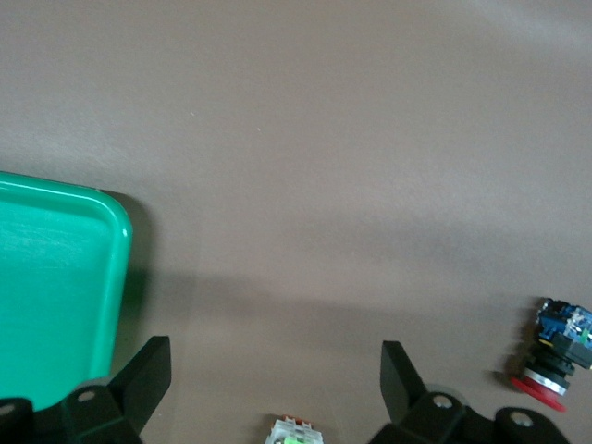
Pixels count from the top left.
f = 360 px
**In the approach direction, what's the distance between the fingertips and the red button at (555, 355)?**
10.1 centimetres

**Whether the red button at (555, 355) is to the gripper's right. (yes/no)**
yes

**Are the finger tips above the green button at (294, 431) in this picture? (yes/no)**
yes

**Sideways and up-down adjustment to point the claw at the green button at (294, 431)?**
right: 0.7 centimetres; down: 9.8 centimetres

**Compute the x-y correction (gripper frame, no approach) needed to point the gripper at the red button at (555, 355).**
right: 20.4 centimetres; down: 4.5 centimetres

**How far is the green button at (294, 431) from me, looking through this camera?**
26.4 centimetres

